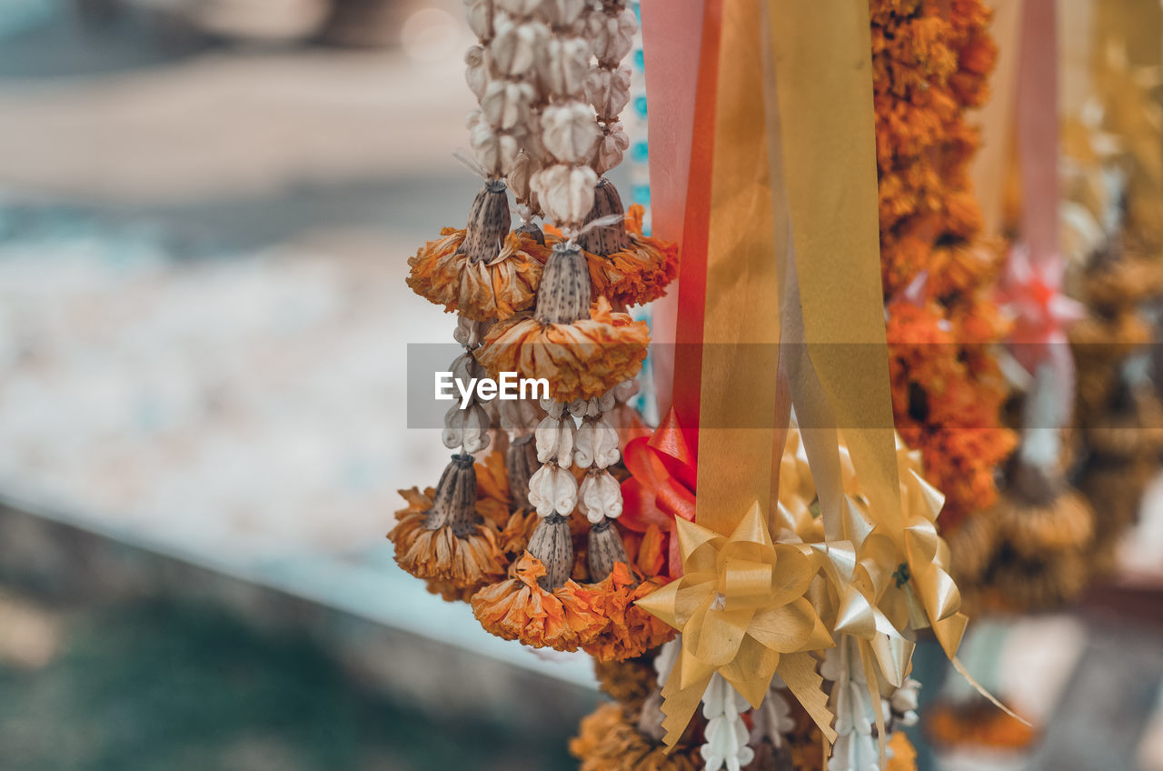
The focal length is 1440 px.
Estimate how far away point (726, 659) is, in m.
0.390
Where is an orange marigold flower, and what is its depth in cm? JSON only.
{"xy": [569, 351], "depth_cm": 37.6}
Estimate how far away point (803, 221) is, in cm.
40.1
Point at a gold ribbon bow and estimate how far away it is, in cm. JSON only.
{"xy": [896, 575], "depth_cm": 42.7}
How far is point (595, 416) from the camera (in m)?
0.405
